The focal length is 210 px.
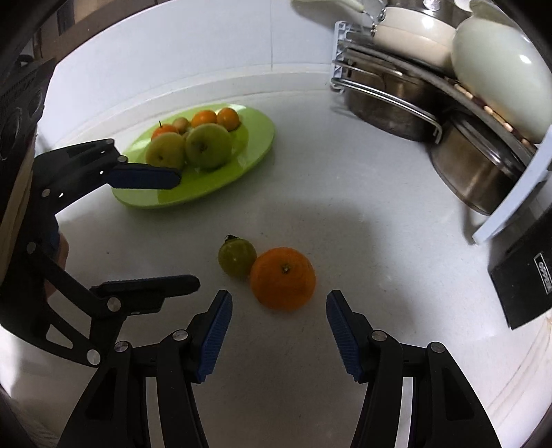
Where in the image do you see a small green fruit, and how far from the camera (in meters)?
(237, 257), 0.137 meters

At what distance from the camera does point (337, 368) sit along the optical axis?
0.12m

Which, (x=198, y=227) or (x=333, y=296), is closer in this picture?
(x=333, y=296)

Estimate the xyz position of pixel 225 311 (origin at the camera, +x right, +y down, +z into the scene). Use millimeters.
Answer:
(-26, 35, 95)

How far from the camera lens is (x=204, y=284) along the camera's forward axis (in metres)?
0.15

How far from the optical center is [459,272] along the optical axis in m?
0.15

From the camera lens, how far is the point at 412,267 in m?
0.16

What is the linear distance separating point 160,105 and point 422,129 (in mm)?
474

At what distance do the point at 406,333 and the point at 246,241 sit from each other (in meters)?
0.14

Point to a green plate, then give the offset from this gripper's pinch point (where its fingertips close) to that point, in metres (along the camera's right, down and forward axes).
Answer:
[255, 145], offset (-0.027, -0.136, 0.086)

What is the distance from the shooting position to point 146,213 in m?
0.19

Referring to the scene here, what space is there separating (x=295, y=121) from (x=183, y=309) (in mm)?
282

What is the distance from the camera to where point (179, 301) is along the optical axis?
14.2cm

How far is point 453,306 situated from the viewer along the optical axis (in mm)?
133

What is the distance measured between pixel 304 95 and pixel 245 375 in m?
0.44

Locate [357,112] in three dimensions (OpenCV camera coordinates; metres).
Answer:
(0.130, -0.207, 0.293)

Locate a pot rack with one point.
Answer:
(393, 100)

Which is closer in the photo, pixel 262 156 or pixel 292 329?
pixel 292 329

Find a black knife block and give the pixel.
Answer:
(524, 276)

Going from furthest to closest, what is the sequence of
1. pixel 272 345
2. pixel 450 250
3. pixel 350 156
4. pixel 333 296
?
pixel 350 156 → pixel 450 250 → pixel 272 345 → pixel 333 296

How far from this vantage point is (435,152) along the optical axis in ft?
0.74
